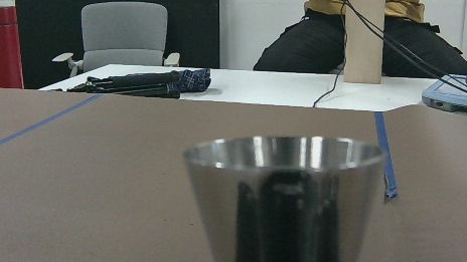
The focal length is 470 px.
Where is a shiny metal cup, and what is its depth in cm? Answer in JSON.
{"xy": [263, 203], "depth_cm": 19.6}
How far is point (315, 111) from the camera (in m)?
0.615
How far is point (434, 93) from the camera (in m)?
0.987
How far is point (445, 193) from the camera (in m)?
0.386
